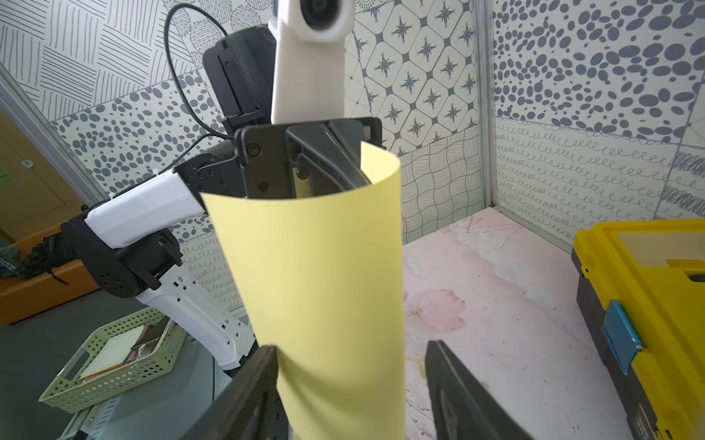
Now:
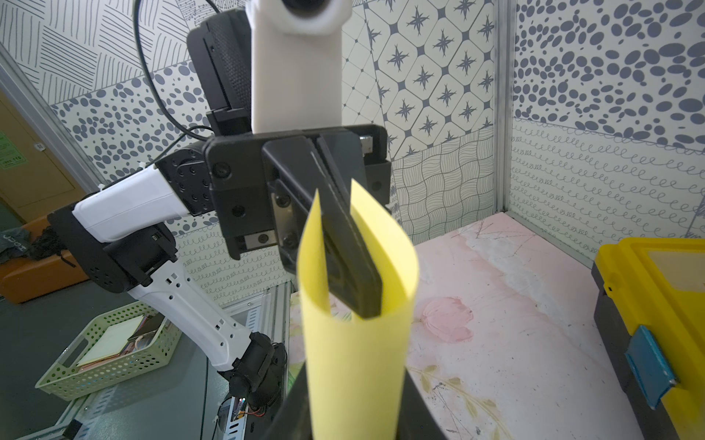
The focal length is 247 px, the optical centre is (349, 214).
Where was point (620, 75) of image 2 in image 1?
[587, 75]
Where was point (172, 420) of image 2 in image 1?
[179, 423]
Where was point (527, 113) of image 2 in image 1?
[508, 112]
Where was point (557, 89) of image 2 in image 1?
[534, 89]
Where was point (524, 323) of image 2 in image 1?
[513, 310]
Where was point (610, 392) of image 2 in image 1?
[592, 367]
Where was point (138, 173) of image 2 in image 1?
[153, 180]
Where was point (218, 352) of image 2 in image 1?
[225, 351]
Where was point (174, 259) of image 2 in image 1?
[180, 263]
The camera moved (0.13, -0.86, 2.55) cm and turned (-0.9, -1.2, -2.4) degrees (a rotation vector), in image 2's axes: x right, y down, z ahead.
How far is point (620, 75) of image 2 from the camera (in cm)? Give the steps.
Same point in image 1: (587, 75)
Lens distortion: small, but non-square pixels can throw off triangulation
Depth by eye ≈ 42.1 cm
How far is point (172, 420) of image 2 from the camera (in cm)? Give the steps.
Same point in image 1: (179, 423)
Lens distortion: small, but non-square pixels can throw off triangulation
Depth by eye ≈ 52.9 cm
